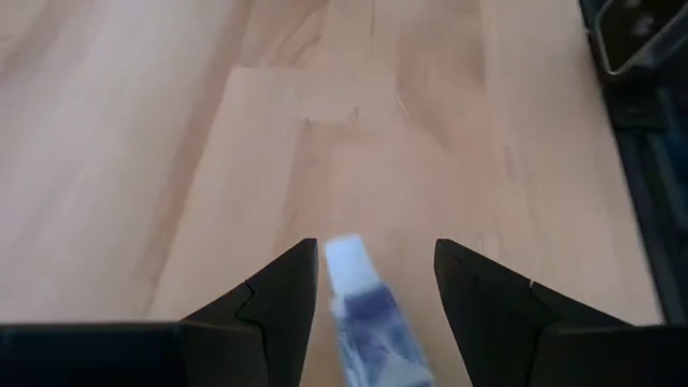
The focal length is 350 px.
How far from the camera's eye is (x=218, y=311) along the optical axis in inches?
2.52

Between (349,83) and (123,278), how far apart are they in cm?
14.3

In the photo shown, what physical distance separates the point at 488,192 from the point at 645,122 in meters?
0.08

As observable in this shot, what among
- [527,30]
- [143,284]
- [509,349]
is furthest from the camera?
[527,30]

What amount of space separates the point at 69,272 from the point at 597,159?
0.803 ft

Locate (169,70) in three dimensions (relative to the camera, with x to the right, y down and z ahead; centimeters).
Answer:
(-10.2, -7.3, 19.8)

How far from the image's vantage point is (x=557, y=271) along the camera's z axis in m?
0.14

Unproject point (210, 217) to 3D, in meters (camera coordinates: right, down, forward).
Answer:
(-0.062, 0.009, 0.158)

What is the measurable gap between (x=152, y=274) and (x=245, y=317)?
109 mm

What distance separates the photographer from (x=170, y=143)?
0.18m

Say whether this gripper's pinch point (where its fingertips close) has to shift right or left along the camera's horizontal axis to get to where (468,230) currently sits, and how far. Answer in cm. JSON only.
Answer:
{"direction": "right", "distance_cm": 4.3}

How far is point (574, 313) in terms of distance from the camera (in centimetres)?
6.0

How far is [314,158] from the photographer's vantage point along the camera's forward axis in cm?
17.0

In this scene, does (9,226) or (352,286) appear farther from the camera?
(9,226)

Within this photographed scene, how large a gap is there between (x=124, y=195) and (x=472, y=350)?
164mm

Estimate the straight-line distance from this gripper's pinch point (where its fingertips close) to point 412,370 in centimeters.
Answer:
4.2

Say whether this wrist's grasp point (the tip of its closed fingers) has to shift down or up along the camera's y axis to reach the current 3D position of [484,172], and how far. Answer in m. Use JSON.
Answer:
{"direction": "up", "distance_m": 0.031}

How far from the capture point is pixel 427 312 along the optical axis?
0.14 metres

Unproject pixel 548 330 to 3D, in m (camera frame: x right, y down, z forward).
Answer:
(0.033, 0.022, 0.056)

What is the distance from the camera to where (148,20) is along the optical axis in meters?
0.22

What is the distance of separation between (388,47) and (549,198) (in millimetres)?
118

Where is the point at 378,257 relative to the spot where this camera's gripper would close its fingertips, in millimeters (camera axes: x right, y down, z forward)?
(3, 7, 38)

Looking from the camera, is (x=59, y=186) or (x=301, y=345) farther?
(x=59, y=186)

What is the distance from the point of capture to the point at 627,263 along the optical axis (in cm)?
14.2

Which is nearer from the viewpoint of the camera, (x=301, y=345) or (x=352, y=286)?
(x=301, y=345)

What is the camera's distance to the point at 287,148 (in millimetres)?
173

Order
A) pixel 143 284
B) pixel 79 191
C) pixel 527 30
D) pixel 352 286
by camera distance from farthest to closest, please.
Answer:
pixel 527 30, pixel 79 191, pixel 143 284, pixel 352 286
